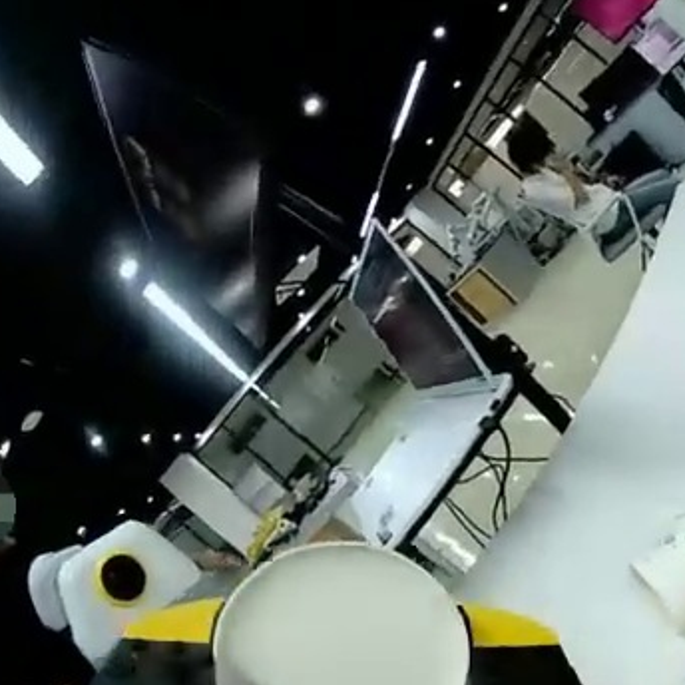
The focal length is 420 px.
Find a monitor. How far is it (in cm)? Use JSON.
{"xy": [401, 305], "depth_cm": 56.0}
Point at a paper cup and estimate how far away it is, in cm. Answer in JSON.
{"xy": [339, 644], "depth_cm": 7.8}
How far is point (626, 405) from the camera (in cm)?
46.4
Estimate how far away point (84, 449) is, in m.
3.656
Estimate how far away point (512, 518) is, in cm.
53.2
